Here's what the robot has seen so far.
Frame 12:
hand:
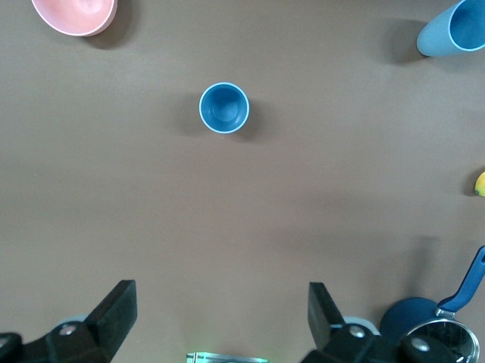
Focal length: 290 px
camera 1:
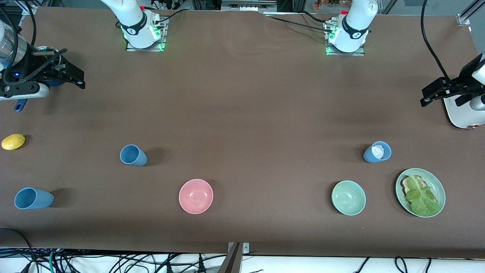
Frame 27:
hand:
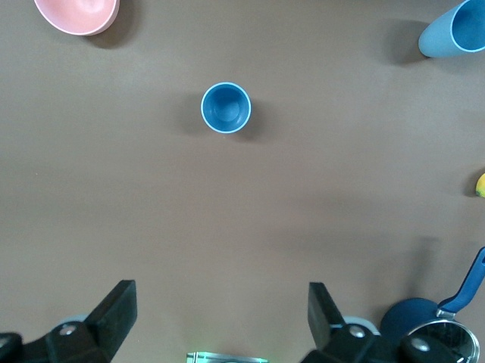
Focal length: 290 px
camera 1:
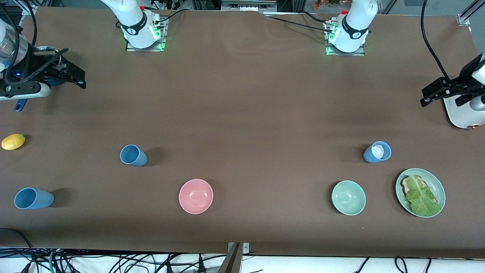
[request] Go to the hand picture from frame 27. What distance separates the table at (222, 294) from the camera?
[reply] 660 millimetres
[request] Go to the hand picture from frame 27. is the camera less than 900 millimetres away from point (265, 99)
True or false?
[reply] true
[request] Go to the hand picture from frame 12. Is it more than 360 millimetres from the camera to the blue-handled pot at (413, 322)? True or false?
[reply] true
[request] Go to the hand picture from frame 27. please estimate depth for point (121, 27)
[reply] 527 millimetres
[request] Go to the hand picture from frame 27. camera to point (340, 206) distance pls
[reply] 611 millimetres
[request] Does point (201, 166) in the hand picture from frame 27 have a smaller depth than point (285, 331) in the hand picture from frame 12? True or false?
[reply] true
